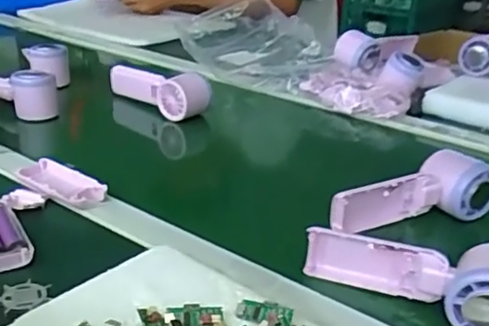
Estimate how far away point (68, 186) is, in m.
0.60
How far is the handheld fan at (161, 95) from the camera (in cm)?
85.4
